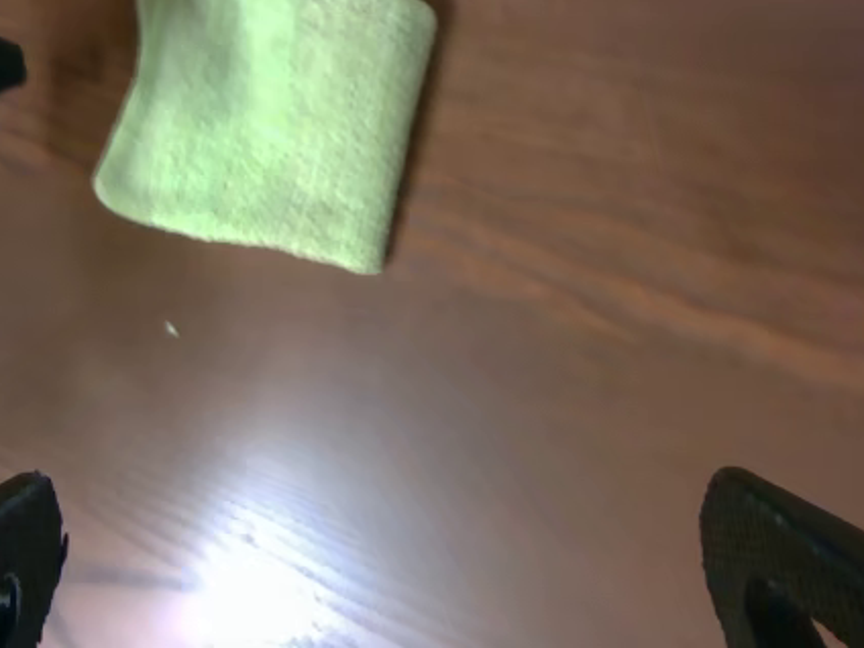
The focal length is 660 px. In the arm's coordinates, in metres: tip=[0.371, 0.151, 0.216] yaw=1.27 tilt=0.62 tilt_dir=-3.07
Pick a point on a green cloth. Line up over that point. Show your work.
Green cloth: pixel (251, 159)
Going straight down, the gripper lands at: (493, 420)
Offset right in the picture ≈ -0.114 m
Offset up in the picture ≈ 0.126 m
Picture right, in the arm's axes = (cos(yaw), sin(yaw)) = (cos(1.27), sin(1.27)) = (0.296, 0.955)
Picture up, in the arm's axes = (-sin(yaw), cos(yaw)) = (-0.955, 0.296)
Move = offset right * picture right + offset up * picture up = -0.114 * (0.296, 0.955) + 0.126 * (-0.955, 0.296) = (-0.154, -0.072) m
New position = tip + move = (0.371, 0.151) + (-0.154, -0.072) = (0.217, 0.079) m
Distance to move = sqrt((-0.154)^2 + (-0.072)^2) = 0.170 m
Lined up before the move (within 0.02 m)? 0.170 >= 0.02, so no
